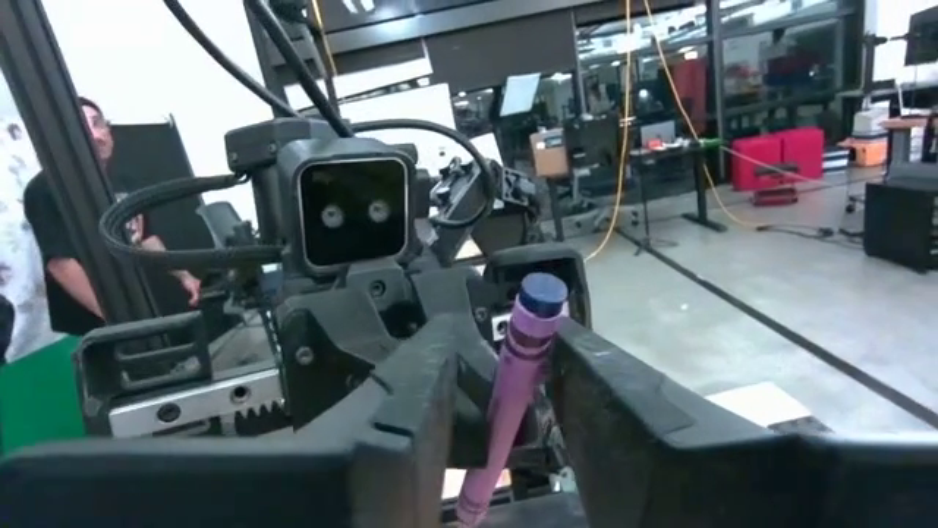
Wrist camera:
**wrist cam says up or down from the tool axis for the purple stick?**
up

**How far left or right of the fingertips is the purple stick (m)?**
right by 0.004

